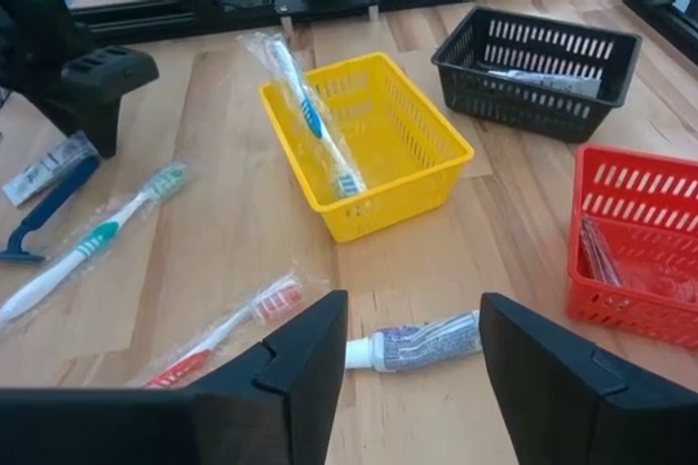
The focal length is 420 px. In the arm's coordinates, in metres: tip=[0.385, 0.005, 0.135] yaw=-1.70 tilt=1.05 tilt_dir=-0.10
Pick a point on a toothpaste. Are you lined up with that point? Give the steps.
Toothpaste: at (405, 348)
Where the gripper would land if it went straight down: (419, 445)
Gap right in the picture ≈ -0.005 m
Gap up in the picture ≈ 0.047 m
Picture right, in the arm's axes = (cos(yaw), sin(yaw)) = (cos(-1.70), sin(-1.70)) = (-0.129, -0.992)
Picture up, in the arm's axes = (-sin(yaw), cos(yaw)) = (0.992, -0.129)
Move = gap right · picture right + gap up · picture up = -0.005 · (-0.129, -0.992) + 0.047 · (0.992, -0.129) = (0.047, -0.001) m
New position = tip + move = (0.385, 0.005) + (0.047, -0.001) = (0.432, 0.004) m
Length of the move = √(0.047² + (-0.001)²) = 0.047 m
Lined up (within 0.02 m)? 0.047 ≥ 0.02, so no
